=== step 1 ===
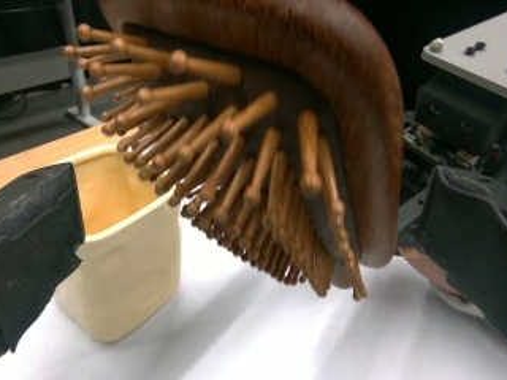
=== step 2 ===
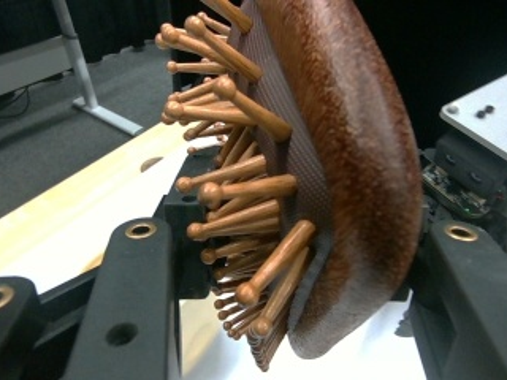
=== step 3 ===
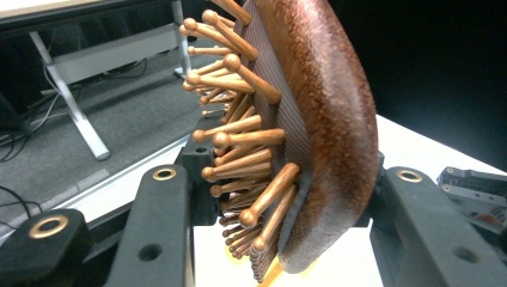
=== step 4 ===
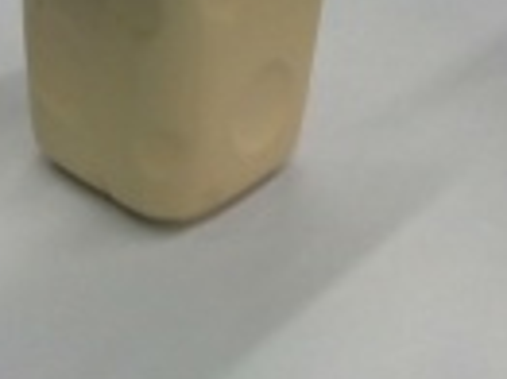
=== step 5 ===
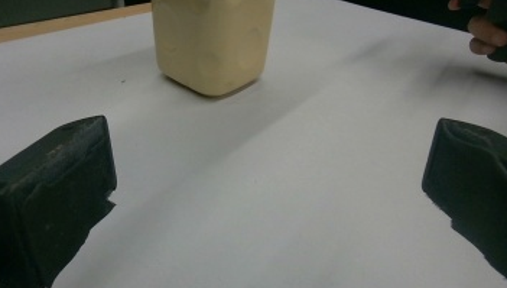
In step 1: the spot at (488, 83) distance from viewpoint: 165 mm.
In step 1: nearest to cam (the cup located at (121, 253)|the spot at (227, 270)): The cup located at (121, 253).
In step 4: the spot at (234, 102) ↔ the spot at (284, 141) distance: 44 mm.
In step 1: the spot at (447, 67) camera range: 176 mm.
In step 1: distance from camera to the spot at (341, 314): 292 mm.
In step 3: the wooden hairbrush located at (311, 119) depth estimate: 62 mm.
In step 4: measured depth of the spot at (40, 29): 275 mm.
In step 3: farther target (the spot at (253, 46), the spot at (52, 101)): The spot at (52, 101).
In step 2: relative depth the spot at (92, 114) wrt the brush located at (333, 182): 1725 mm.
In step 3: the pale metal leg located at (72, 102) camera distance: 1378 mm.
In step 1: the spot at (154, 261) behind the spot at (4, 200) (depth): 159 mm.
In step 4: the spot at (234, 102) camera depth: 271 mm.
